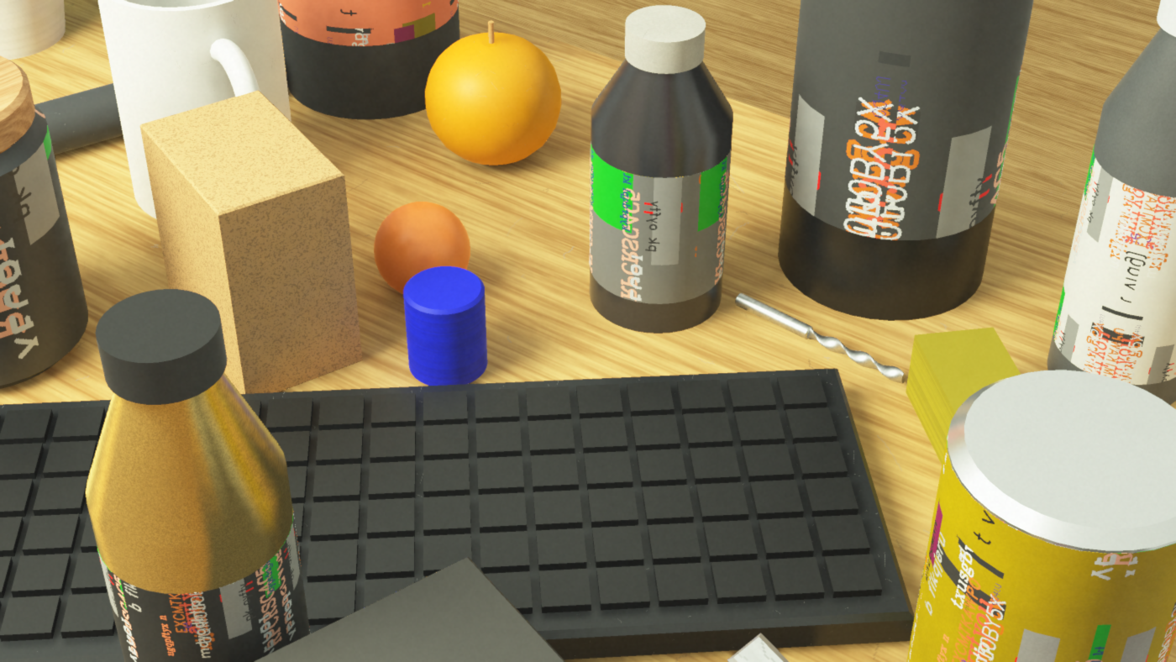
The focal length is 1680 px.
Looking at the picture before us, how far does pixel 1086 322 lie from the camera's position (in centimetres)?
63.0

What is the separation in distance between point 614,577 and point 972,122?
0.229 m

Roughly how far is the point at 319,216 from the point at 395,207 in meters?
0.139

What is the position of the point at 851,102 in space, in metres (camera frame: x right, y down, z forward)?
(0.100, -0.087, 0.638)

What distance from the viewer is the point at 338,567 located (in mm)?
553

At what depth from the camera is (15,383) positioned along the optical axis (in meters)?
0.651

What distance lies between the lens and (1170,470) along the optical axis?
45.5 centimetres

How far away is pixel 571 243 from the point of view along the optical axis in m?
0.733

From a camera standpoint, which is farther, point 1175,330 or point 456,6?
point 456,6

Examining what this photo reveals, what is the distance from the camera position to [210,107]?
2.134 feet

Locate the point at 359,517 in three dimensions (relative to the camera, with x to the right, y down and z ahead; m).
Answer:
(-0.078, 0.064, 0.574)

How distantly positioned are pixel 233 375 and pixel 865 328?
25.3 cm

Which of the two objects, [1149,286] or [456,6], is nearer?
[1149,286]

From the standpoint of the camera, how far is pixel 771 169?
30.81 inches

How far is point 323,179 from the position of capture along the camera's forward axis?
0.610 m

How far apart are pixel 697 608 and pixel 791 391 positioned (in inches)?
4.50

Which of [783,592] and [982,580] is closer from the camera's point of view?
[982,580]

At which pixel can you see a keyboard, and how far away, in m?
[529,499], 0.584 m
